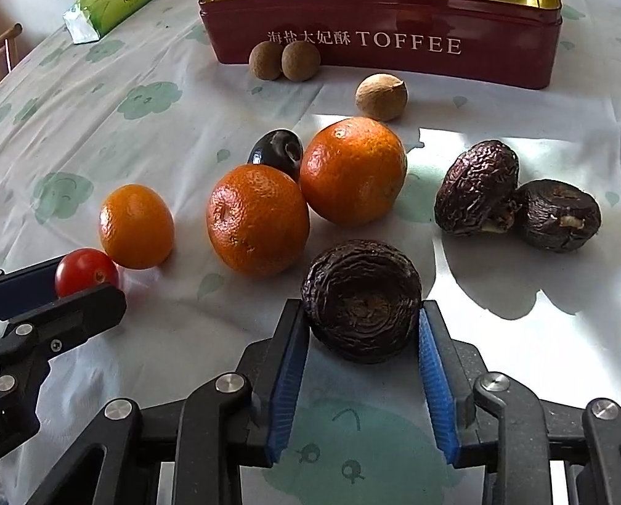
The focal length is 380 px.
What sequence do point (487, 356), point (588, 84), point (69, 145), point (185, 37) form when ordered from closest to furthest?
point (487, 356), point (588, 84), point (69, 145), point (185, 37)

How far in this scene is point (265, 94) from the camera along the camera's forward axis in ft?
0.708

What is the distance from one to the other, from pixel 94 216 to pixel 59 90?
0.251 m

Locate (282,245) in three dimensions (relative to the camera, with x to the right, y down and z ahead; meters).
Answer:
(-0.010, -0.002, 0.130)

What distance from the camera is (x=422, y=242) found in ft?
0.468

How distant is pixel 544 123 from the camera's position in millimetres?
157

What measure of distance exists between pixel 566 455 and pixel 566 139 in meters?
0.152

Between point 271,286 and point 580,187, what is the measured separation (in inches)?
5.52

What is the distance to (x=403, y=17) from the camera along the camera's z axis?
0.167 meters

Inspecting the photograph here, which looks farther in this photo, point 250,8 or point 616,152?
point 250,8

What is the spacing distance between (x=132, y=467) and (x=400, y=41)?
21.5 centimetres

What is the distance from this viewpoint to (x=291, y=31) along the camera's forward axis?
0.663 feet

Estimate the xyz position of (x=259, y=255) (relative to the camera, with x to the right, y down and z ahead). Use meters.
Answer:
(-0.017, 0.001, 0.130)

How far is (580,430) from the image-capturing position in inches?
2.36

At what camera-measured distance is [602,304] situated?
0.110m

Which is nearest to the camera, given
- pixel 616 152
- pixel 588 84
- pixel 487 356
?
pixel 487 356

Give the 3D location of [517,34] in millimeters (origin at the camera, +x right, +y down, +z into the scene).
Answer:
(102, -108, 147)

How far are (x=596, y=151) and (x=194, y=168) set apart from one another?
208mm

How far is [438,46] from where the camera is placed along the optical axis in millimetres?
174

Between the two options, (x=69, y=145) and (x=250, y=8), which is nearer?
(x=250, y=8)

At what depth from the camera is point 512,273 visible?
4.99 inches

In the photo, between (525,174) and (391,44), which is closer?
(525,174)

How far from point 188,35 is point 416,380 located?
1.078 feet
